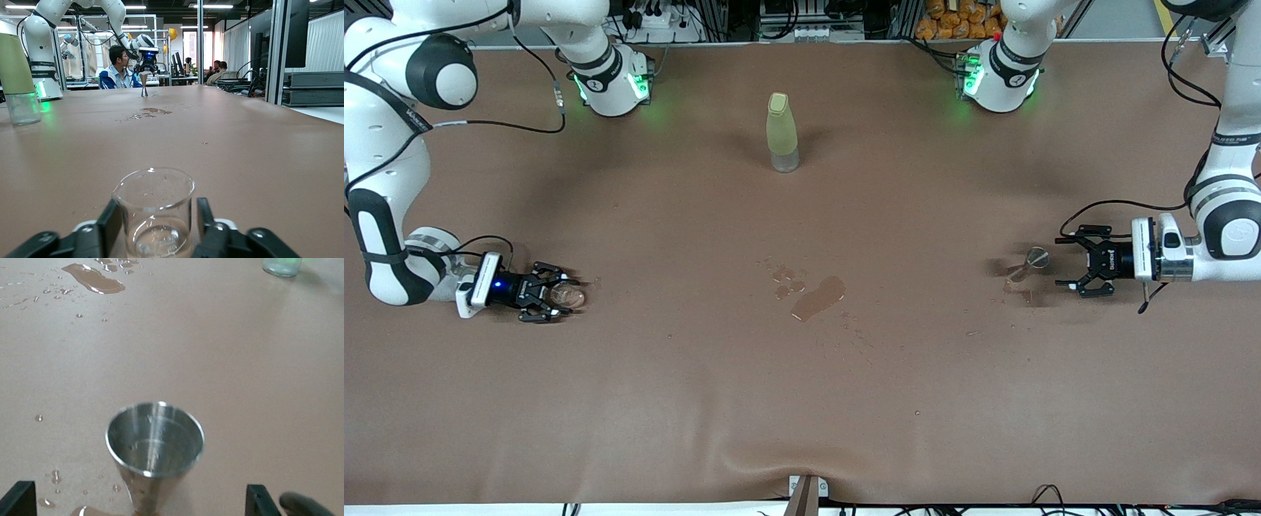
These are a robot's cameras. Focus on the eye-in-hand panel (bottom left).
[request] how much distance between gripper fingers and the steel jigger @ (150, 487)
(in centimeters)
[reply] 0.8 cm
